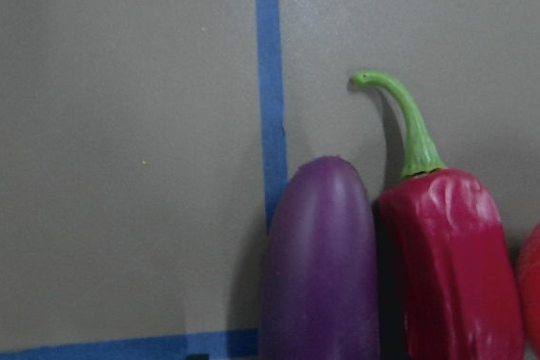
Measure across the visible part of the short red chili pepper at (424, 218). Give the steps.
Real size ≈ 4.0 cm
Edges: (386, 226), (494, 204)
Apparent size = √((494 − 386)² + (226 − 204)²) = 110 px
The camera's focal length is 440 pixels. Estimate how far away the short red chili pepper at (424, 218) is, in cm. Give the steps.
Depth = focal length × real size ÷ apparent size = 440 × 4.0 ÷ 110 = 16.0 cm
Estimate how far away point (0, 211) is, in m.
0.16
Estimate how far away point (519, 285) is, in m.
0.16
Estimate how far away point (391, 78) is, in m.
0.18
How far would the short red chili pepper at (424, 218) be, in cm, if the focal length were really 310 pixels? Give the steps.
Depth = focal length × real size ÷ apparent size = 310 × 4.0 ÷ 110 = 11.3 cm
